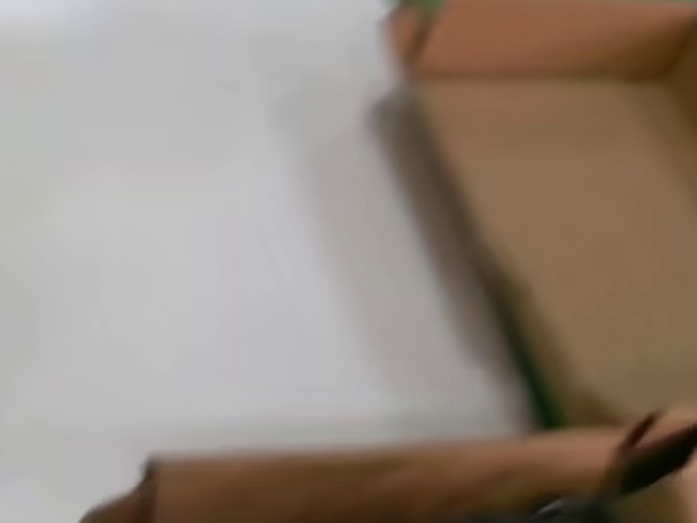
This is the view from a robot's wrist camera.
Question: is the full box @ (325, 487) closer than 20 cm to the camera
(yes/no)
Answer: no

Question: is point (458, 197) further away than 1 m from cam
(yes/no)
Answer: no

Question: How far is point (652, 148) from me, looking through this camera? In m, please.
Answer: I'd estimate 0.531 m.

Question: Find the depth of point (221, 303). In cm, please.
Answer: Approximately 40.3 cm.

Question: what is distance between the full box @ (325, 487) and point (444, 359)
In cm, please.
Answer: Estimated: 11.8 cm.

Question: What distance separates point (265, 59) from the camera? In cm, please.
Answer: Roughly 50.1 cm.

